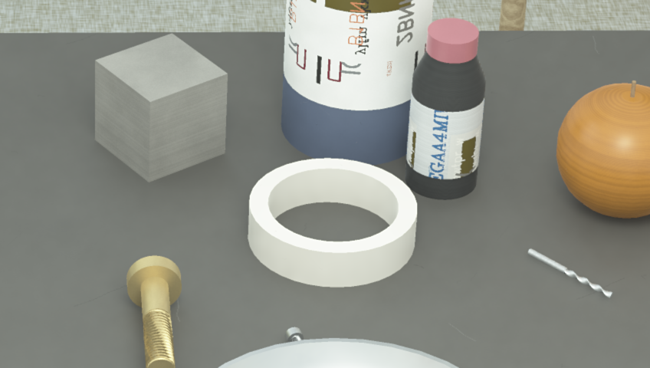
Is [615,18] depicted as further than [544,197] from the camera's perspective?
Yes

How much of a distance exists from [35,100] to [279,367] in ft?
1.130

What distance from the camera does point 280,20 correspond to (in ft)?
10.815

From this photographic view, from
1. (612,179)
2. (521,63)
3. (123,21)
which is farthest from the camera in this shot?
(123,21)

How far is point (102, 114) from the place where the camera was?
5.752 feet

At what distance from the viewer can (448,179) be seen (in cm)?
172.6

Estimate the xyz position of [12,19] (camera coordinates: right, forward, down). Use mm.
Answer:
(-352, 3270, -185)

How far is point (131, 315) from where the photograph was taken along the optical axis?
5.322 ft

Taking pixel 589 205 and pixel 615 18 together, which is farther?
pixel 615 18

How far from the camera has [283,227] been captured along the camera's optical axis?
5.444 feet

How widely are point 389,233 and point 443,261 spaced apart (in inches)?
1.65

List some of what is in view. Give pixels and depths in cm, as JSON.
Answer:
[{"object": "bolt", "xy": [155, 300], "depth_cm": 159.6}]

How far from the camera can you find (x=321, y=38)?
171.8 centimetres

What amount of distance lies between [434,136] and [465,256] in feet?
0.250

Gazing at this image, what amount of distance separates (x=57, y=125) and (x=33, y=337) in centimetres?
21.8

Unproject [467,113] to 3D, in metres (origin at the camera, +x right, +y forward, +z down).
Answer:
(0.083, 1.703, -0.041)

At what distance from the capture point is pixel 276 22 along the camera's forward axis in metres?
3.292

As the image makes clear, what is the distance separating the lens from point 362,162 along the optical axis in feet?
5.771
